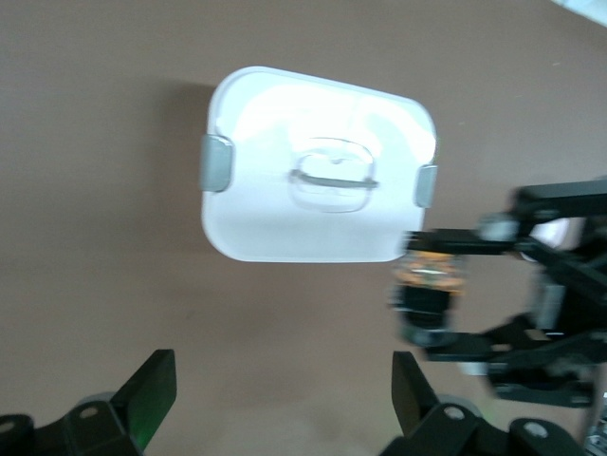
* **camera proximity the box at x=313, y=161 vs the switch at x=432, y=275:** switch
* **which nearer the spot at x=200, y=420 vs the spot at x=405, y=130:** spot at x=405, y=130
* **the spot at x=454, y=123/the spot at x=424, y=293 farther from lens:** spot at x=454, y=123
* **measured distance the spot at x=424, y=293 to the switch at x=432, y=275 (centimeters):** 1.4
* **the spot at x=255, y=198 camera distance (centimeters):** 44.9
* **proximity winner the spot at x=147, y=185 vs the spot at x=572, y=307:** spot at x=572, y=307
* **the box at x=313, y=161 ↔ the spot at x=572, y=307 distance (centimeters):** 31.2
